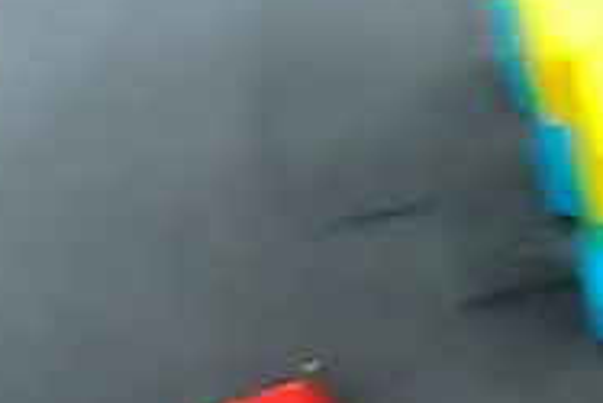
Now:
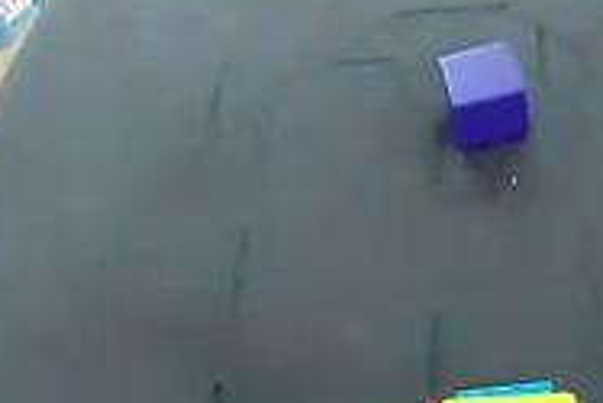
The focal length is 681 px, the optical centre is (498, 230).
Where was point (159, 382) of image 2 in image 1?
[200, 97]
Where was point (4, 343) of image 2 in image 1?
[29, 124]
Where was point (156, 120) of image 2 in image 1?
out of view
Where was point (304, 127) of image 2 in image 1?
out of view
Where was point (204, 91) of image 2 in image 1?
out of view
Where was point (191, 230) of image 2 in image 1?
out of view
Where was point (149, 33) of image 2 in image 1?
out of view
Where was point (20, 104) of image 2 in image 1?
out of view
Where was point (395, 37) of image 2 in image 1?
out of view
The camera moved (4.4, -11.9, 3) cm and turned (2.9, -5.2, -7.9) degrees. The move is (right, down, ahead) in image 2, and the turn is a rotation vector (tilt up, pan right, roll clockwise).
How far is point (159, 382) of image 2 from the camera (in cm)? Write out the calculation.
Match in image 1: (200, 97)
Lens distortion: too large to triangulate
Estimated depth ≈ 24.6 cm
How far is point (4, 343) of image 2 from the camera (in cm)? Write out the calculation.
Match in image 1: (29, 124)
Lens distortion: too large to triangulate
Estimated depth ≈ 25.7 cm
